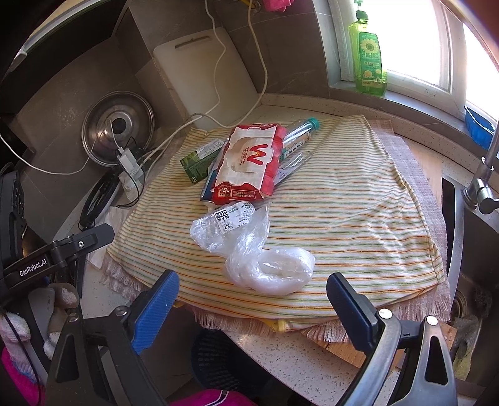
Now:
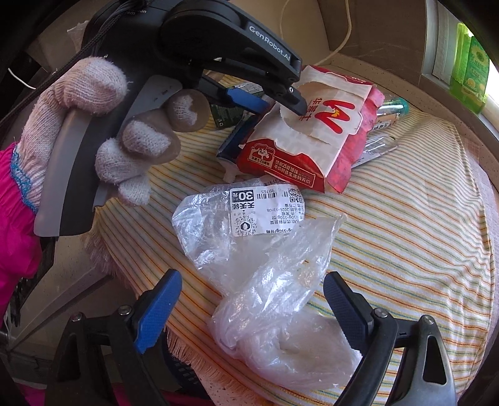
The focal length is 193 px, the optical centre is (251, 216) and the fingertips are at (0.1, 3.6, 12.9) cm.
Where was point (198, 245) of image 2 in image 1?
[207, 242]
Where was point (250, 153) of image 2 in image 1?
[218, 192]
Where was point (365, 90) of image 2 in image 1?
[272, 131]
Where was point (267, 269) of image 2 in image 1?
[242, 235]
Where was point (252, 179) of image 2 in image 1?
[223, 205]
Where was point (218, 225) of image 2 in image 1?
[213, 231]
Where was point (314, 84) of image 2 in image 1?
[242, 139]
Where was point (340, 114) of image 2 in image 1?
[260, 153]
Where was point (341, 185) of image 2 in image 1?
[270, 191]
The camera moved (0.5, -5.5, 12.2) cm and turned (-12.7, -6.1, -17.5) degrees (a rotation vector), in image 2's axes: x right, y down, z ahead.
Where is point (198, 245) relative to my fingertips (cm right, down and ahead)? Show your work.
Same point in image 1: (207, 242)
Lens distortion: small
Corrected for the turn = (207, 242) rotated by (12.7, 6.1, 17.5) degrees = (229, 188)
Shift in y = 188 - 245 = -57 px
Pixels from centre = 188 - 216 = -28 px
Depth = (focal length * move down - pixels from centre * move ahead) / shift = (193 * (-5.5) - (-28) * 12.2) / (-57) = (-1061.5 - (-341.6)) / (-57) = -719.9 / (-57) = 12.6 cm
Right of the camera ~ -3.6 cm
Down from the camera ~ 2.0 cm
From the fingertips = (right, down, depth) - fingertips = (-3.6, 2.0, 12.6) - (0.1, 3.6, 12.9) = (-3.7, -1.6, -0.3) cm
If I closed now, would that point be between the fingertips? maybe
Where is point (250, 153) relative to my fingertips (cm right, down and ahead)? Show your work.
Same point in image 1: (218, 192)
Lens distortion: too large to triangulate
Depth ~ 16.5 cm
Right of the camera ~ -0.1 cm
Down from the camera ~ -5.6 cm
From the fingertips = (right, down, depth) - fingertips = (-0.1, -5.6, 16.5) - (0.1, 3.6, 12.9) = (-0.2, -9.2, 3.6) cm
If I closed now, would that point be between the fingertips? no
